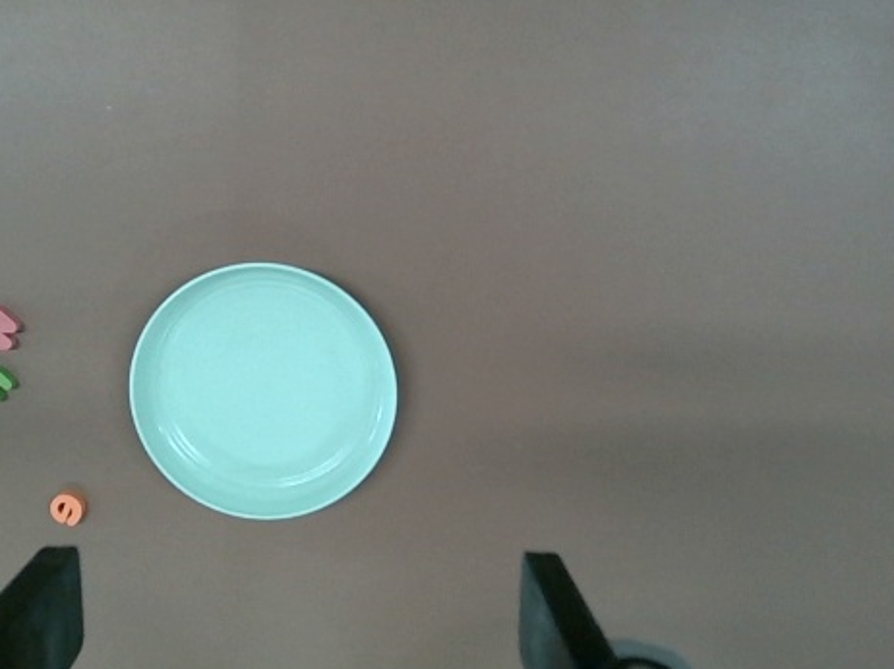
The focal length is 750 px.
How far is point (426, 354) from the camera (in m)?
0.571
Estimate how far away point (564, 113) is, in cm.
53.5
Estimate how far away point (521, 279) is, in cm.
55.8
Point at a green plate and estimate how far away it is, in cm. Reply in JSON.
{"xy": [266, 391], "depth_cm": 57.6}
